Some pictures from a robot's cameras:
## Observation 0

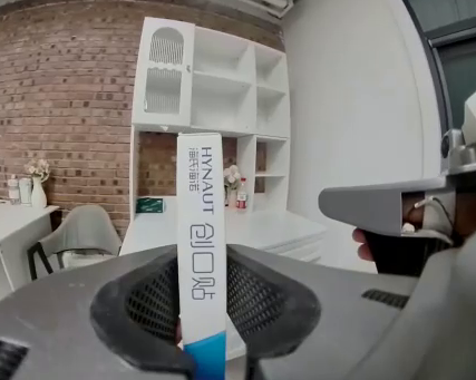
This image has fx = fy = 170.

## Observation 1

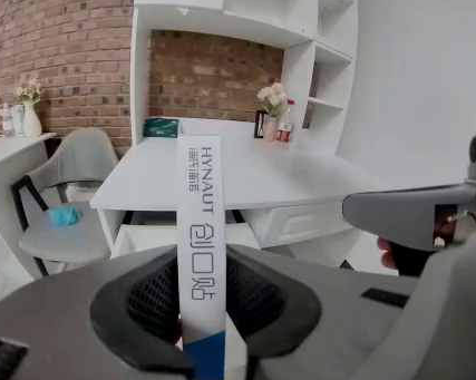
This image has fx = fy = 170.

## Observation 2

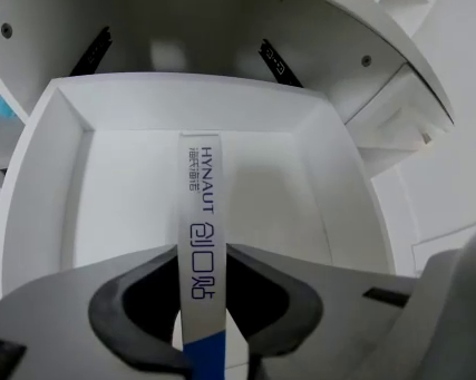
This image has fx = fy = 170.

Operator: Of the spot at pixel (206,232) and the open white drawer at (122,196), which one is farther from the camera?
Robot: Ranking the open white drawer at (122,196) and the spot at pixel (206,232) by depth, the farther comes out as the open white drawer at (122,196).
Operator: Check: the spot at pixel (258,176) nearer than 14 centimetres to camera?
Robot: No
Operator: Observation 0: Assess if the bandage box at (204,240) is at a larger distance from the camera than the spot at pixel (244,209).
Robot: No
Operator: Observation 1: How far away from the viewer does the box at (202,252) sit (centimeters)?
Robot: From where the picture was taken, the box at (202,252) is about 7.9 centimetres away.
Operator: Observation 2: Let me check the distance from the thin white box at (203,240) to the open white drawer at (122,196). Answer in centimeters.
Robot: The actual distance between the thin white box at (203,240) and the open white drawer at (122,196) is close to 13.3 centimetres.
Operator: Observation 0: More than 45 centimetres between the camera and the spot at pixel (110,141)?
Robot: Yes
